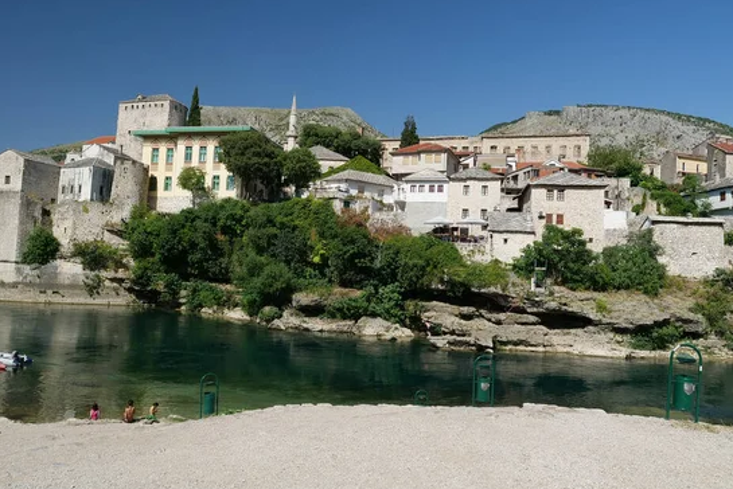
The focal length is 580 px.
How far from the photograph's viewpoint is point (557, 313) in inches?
1445

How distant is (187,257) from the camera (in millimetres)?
46951

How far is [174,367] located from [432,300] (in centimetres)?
1981

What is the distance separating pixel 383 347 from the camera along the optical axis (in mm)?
34244

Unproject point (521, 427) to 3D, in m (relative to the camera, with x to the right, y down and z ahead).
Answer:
(3.68, 4.37, 13.85)

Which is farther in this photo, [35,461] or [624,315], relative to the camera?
[624,315]

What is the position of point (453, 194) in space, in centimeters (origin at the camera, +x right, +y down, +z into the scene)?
(708, -409, 4689)

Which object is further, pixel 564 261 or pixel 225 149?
pixel 225 149

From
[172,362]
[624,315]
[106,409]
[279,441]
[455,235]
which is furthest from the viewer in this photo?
[455,235]

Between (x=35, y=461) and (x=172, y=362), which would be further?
(x=172, y=362)

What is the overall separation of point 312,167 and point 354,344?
784 inches

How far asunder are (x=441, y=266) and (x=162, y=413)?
24.1 meters

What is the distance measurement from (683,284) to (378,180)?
24829 millimetres

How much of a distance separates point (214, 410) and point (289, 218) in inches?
1123

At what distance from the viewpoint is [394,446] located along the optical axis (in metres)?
11.9

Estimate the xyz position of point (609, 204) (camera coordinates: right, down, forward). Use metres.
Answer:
(19.37, -3.16, 46.22)

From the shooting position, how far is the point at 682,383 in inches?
621

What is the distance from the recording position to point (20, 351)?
27.9 metres

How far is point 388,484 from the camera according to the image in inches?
378

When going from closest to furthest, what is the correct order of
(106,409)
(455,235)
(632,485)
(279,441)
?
1. (632,485)
2. (279,441)
3. (106,409)
4. (455,235)

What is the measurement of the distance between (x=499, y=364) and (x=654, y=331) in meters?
11.9

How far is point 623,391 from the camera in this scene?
24834 mm

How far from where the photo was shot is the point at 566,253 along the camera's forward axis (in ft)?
124
